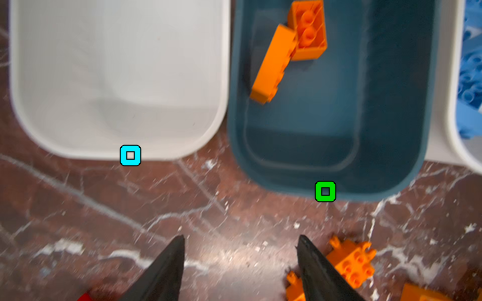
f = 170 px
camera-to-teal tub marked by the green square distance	14 centimetres.
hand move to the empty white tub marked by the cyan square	8 centimetres to the left, then 3 centimetres up, then 6 centimetres forward.
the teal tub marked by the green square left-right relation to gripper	Right.
